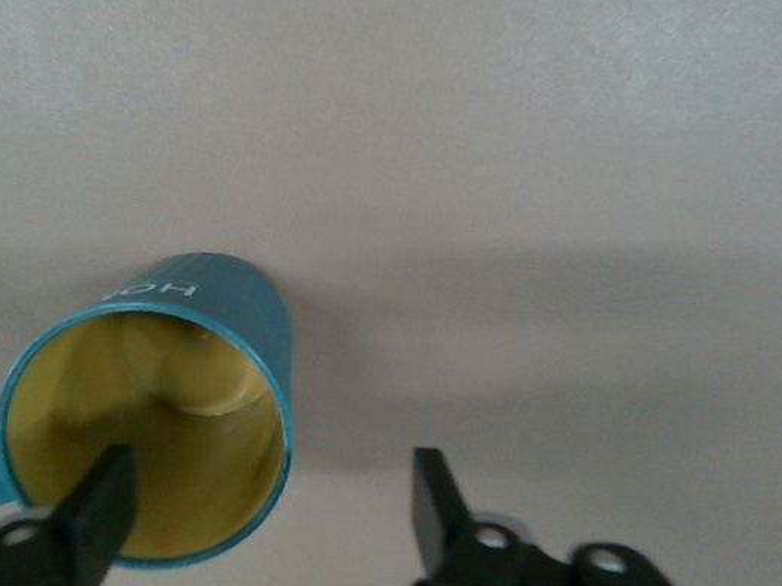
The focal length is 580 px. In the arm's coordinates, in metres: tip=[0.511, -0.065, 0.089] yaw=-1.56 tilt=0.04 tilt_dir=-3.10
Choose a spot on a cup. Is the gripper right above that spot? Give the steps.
Cup: at (156, 414)
Spot straight below the gripper: (280, 453)
Gap right in the picture ≈ -0.058 m
Gap up in the picture ≈ -0.020 m, ignoring height (the point only appears above the landing spot because of the viewpoint)
Picture right, in the arm's axes = (cos(yaw), sin(yaw)) = (cos(-1.56), sin(-1.56)) = (0.011, -1.000)
Picture up, in the arm's axes = (-sin(yaw), cos(yaw)) = (1.000, 0.011)
Move = gap right · picture right + gap up · picture up = -0.058 · (0.011, -1.000) + (-0.020) · (1.000, 0.011) = (-0.021, 0.058) m
Target = tip + move = (0.511, -0.065) + (-0.021, 0.058) = (0.490, -0.007) m
Distance to move = √((-0.021)² + 0.058²) = 0.062 m
Lined up (within 0.02 m)? 0.062 ≥ 0.02, so no
